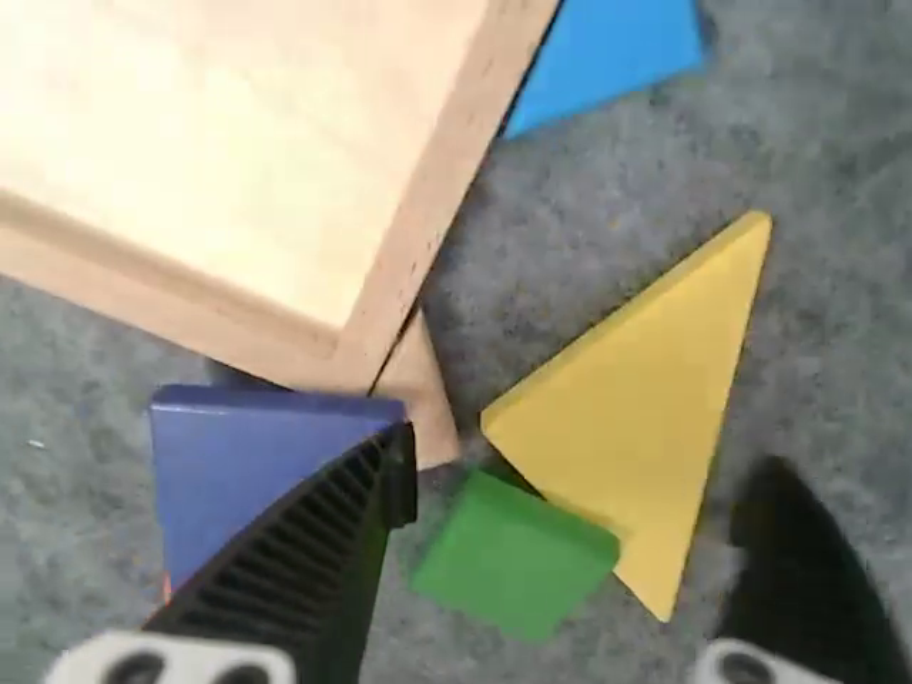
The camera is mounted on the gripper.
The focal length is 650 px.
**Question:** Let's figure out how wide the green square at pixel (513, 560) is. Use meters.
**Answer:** 0.037

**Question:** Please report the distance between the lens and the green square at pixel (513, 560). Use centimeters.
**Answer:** 14.1

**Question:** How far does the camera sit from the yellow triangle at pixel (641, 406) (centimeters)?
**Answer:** 13.2

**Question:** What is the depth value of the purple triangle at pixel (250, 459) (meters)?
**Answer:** 0.124

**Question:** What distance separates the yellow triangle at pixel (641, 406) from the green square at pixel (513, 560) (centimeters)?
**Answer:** 4.4

